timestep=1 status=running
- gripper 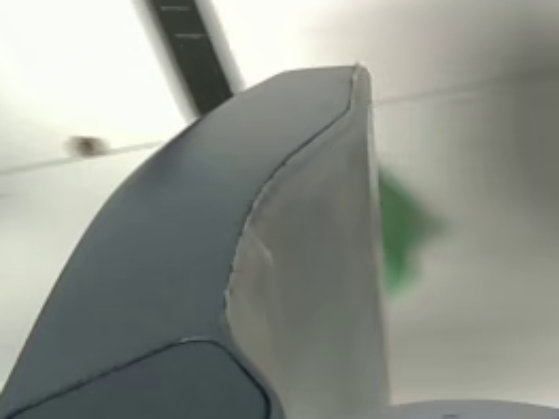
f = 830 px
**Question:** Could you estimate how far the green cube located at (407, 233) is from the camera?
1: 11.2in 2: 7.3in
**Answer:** 1

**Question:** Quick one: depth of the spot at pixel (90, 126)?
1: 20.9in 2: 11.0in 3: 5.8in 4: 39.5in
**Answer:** 2

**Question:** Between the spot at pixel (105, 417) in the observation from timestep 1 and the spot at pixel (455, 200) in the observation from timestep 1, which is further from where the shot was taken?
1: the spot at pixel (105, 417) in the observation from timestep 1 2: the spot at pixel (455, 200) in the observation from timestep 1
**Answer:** 2

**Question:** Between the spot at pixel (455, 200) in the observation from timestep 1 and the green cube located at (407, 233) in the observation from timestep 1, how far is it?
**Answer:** 0.8in

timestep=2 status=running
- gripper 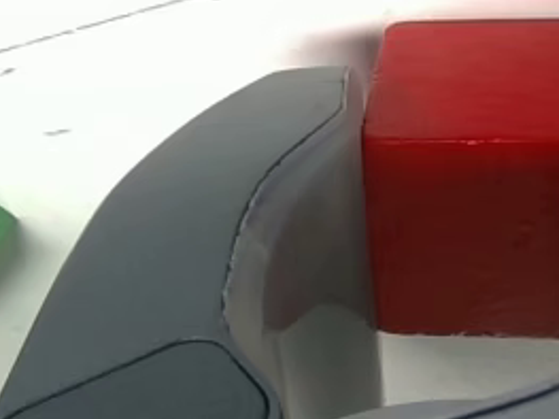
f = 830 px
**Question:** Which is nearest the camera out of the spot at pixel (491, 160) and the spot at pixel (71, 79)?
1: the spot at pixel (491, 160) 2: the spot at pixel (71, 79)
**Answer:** 1

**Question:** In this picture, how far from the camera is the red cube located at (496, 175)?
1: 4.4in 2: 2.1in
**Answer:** 1

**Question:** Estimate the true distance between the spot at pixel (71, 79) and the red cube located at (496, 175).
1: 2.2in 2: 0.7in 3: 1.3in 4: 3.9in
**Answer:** 4

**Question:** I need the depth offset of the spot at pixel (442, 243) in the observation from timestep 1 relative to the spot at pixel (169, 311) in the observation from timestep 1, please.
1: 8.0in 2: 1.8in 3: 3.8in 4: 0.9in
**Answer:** 1

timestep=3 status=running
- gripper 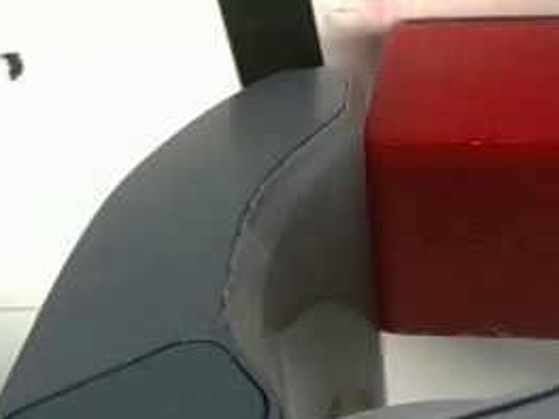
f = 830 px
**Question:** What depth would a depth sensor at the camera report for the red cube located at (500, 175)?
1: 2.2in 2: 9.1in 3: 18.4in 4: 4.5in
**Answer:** 4

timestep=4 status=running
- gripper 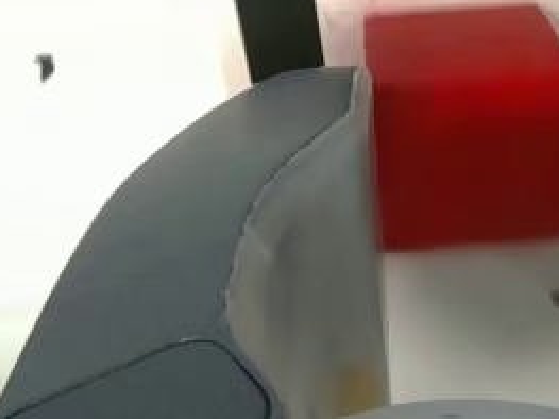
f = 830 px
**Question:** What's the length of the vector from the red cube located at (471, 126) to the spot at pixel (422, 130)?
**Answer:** 0.4in

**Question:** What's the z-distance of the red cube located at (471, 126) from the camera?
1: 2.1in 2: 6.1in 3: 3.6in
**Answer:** 2

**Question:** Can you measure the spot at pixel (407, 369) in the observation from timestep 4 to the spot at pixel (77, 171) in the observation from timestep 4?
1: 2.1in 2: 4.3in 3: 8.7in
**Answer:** 2

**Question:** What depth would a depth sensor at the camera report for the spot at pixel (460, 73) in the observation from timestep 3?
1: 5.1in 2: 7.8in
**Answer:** 1

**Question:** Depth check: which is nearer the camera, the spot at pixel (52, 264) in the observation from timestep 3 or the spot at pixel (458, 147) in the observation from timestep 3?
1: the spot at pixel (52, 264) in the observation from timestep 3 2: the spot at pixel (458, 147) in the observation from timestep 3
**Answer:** 2

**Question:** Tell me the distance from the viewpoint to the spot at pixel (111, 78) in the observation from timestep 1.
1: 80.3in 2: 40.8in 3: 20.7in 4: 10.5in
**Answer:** 4

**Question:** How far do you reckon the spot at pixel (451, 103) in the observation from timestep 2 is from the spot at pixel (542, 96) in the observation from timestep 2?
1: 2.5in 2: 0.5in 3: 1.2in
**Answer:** 2

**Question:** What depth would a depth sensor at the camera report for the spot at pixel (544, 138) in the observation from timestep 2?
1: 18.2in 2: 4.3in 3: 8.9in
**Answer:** 2

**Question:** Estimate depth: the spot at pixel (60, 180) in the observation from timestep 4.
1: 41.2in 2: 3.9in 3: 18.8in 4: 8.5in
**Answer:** 4

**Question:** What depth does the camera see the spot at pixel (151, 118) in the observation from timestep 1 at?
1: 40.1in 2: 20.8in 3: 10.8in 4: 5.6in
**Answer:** 3

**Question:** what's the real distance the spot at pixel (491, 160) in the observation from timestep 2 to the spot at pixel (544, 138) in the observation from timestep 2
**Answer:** 0.3in

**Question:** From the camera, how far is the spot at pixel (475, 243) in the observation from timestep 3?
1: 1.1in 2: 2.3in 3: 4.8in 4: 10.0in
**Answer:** 3

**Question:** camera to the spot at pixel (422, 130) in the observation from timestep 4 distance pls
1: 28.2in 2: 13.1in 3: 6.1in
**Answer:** 3

